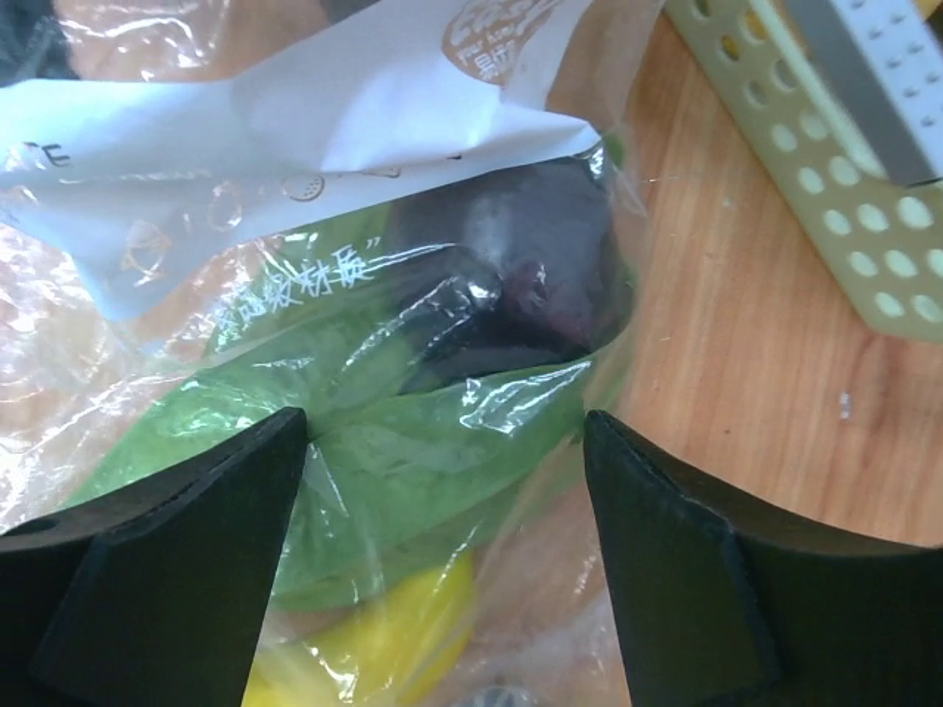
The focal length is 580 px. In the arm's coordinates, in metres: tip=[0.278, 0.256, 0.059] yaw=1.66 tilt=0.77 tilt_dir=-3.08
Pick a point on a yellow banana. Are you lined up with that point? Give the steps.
Yellow banana: pixel (391, 651)
Spot straight below the gripper: (442, 425)
Error right in the image ~ -0.014 m
Error up in the image ~ -0.059 m
Image right, in the arm's axes = (cos(yaw), sin(yaw)) = (cos(1.66), sin(1.66)) = (-0.089, 0.996)
Image up, in the arm's axes = (-sin(yaw), cos(yaw)) = (-0.996, -0.089)
Move = error right * image right + error up * image up = -0.014 * (-0.089, 0.996) + (-0.059) * (-0.996, -0.089) = (0.060, -0.009) m
Target = tip + move = (0.278, 0.256) + (0.060, -0.009) = (0.338, 0.247) m
Length of the move = sqrt(0.060**2 + (-0.009)**2) = 0.061 m
Lined up (within 0.02 m)? 0.061 >= 0.02, so no
